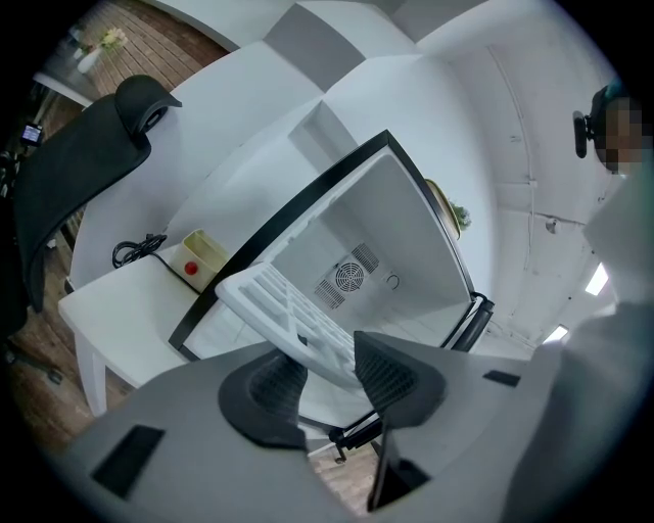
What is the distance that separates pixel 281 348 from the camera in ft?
0.22

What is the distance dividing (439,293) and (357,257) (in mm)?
231

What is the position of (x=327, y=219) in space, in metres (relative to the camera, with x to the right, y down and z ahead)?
(0.000, -0.098, 0.374)

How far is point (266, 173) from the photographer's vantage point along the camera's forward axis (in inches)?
21.22

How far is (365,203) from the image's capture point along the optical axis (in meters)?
0.32

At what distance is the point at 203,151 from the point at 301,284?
1.577 feet

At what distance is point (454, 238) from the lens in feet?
0.72

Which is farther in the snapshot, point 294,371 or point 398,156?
point 398,156

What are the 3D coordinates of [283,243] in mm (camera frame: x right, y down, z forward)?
(-49, -17, 168)

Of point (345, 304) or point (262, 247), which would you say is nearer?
point (262, 247)

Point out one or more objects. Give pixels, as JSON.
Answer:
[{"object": "small white table", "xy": [124, 307]}]

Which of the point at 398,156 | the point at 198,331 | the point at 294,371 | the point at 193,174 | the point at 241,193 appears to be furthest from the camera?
the point at 241,193

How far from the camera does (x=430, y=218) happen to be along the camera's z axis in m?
0.21

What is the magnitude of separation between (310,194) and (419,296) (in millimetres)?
389

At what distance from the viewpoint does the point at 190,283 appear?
0.28 meters

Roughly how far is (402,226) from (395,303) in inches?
9.86

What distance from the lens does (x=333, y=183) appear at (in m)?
0.17

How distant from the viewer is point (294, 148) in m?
0.56
